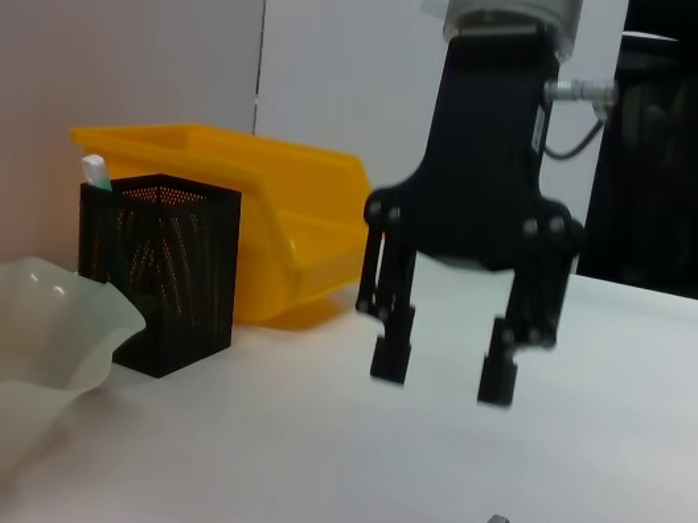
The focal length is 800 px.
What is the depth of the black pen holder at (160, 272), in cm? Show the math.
Physical size: about 9.7 cm
Edges: (80, 272), (236, 279)
Apparent size = sqrt((236 - 80)^2 + (279 - 272)^2) = 156 px
Distance from the camera = focal length * physical size / apparent size = 800 * 9.7 / 156 = 49.7 cm
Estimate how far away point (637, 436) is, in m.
0.496
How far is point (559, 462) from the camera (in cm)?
45.0
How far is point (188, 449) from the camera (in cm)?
41.8
